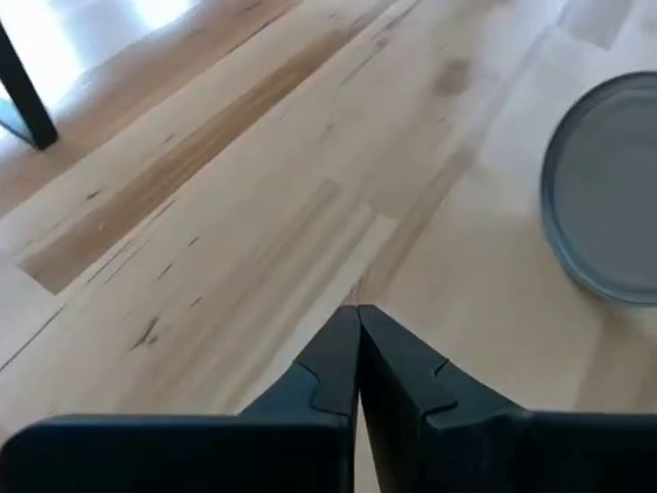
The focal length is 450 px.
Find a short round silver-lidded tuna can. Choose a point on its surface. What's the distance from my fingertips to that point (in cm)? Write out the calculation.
Where the fingertips would meet: pixel (361, 328), depth ≈ 11.0 cm
Short round silver-lidded tuna can: pixel (648, 185), depth ≈ 16.4 cm
Ahead = object depth − fingertip depth = 16.4 − 11.0 = 5.4 cm
Right of the fingertips ≈ 11.3 cm
Down from the fingertips ≈ -4.3 cm
Total distance = √(ahead² + right² + down²) = √(5.4² + 11.3² + (-4.3)²) = 13.2 cm
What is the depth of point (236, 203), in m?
0.197
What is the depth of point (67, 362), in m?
0.157
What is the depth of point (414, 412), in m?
0.061
